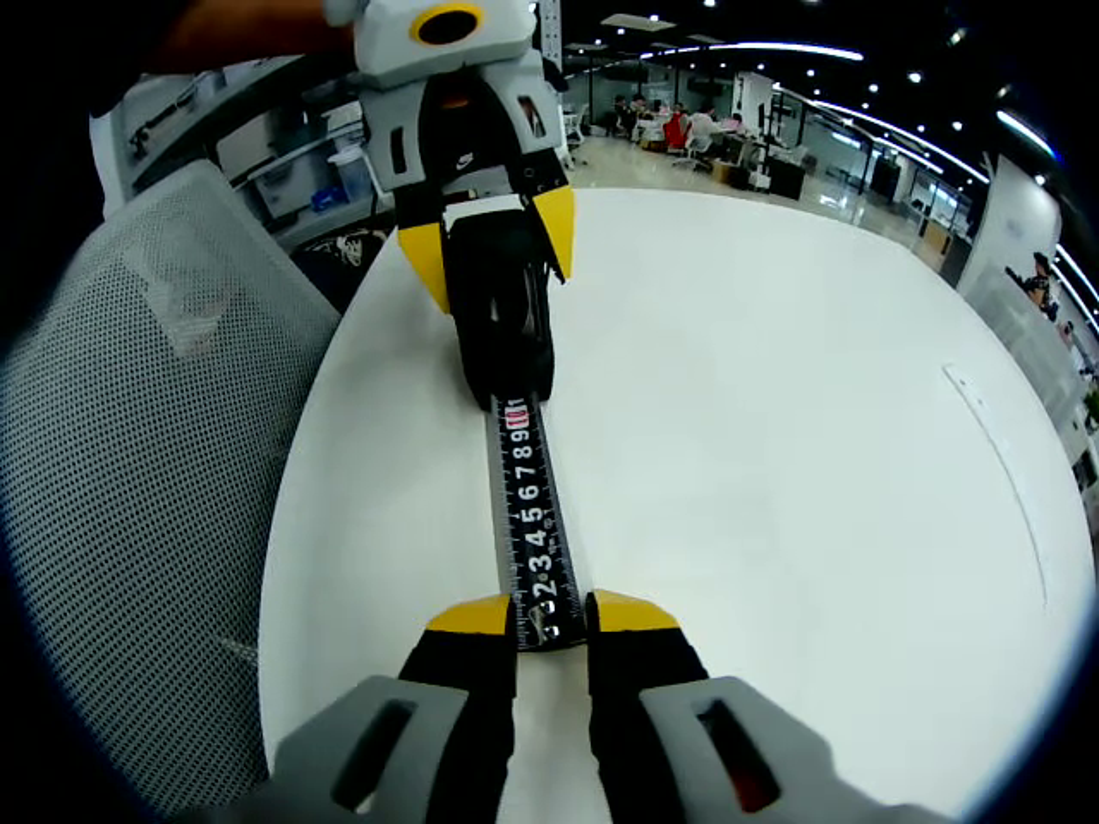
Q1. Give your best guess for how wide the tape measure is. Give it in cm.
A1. 2.4 centimeters

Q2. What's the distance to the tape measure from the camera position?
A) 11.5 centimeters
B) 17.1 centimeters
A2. A)

